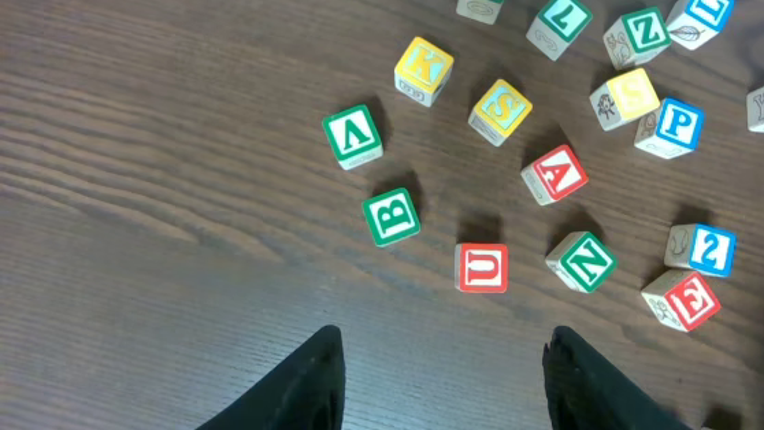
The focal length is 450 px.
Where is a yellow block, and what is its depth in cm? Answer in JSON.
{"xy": [631, 89], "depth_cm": 30.4}
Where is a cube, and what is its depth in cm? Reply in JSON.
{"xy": [425, 65], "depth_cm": 29.4}
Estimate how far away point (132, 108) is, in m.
0.30
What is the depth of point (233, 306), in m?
0.29
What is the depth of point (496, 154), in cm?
32.2
